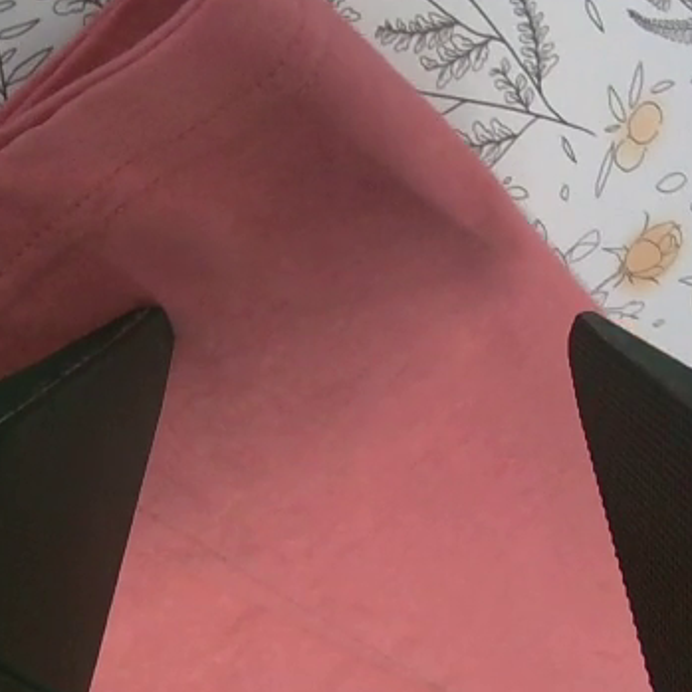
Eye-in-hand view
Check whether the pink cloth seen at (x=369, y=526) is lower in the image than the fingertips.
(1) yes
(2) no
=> 1
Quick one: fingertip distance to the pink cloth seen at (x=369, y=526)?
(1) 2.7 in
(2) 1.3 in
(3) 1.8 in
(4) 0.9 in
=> 1
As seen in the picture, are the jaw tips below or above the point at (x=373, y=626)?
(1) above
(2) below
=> 1
